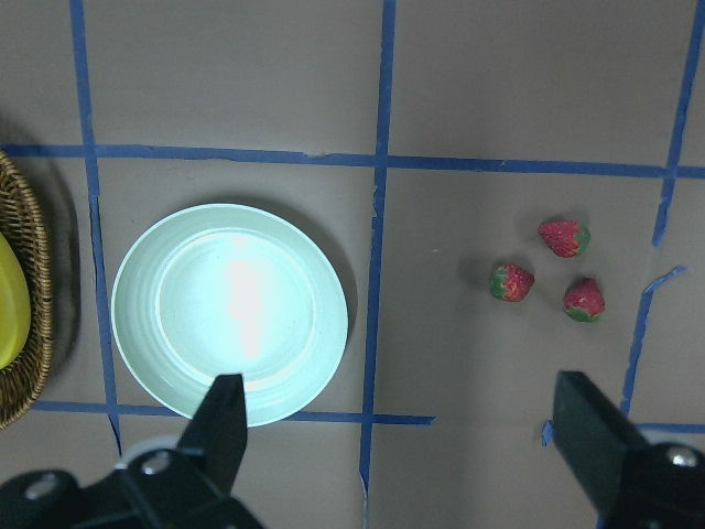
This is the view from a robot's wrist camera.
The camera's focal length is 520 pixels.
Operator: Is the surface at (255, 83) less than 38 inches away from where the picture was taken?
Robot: Yep.
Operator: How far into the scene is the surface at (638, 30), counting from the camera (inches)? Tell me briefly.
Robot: Approximately 15.5 inches.
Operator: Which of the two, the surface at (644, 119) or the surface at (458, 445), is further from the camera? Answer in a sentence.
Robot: It would be the surface at (458, 445).
